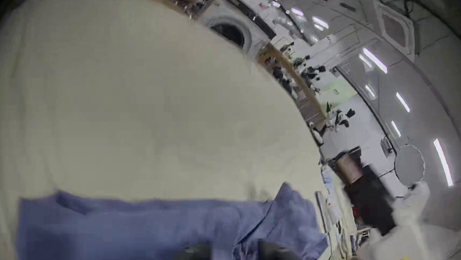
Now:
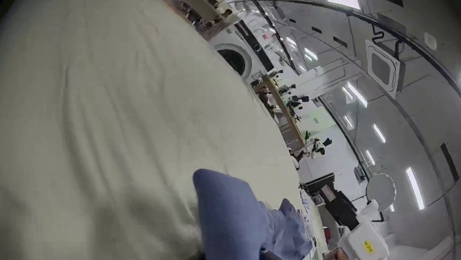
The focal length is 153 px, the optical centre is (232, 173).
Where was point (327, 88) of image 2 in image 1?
[343, 56]
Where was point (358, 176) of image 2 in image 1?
[385, 149]
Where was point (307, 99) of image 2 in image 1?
[323, 69]
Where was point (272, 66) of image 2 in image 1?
[274, 34]
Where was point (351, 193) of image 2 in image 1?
[379, 168]
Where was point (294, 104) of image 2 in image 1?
[310, 76]
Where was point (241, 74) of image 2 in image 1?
[241, 46]
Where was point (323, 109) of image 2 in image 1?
[342, 79]
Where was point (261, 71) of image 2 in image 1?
[264, 40]
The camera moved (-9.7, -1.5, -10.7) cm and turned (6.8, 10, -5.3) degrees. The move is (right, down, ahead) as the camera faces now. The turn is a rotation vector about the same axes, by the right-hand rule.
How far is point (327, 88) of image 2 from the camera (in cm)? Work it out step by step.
In image 1: (343, 56)
Lens distortion: too large to triangulate
Depth by eye ≈ 545.7 cm
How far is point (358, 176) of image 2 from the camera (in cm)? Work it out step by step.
In image 1: (385, 149)
Lens distortion: too large to triangulate
Depth by eye ≈ 662.9 cm
